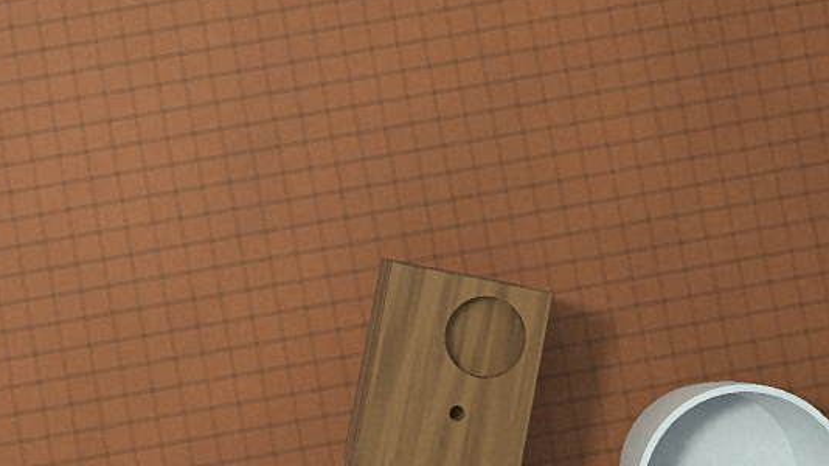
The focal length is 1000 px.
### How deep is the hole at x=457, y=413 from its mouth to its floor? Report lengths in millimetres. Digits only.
7

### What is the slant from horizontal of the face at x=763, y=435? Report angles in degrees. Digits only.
0

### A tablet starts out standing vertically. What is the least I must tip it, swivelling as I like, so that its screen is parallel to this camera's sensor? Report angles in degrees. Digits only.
85

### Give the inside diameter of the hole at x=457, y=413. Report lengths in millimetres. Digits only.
5

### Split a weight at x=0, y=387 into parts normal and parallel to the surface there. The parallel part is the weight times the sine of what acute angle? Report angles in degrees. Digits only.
0

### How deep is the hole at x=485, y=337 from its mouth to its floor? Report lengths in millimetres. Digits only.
6

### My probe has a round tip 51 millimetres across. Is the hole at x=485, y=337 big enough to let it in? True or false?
False

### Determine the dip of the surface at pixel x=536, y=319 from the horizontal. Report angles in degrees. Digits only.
0

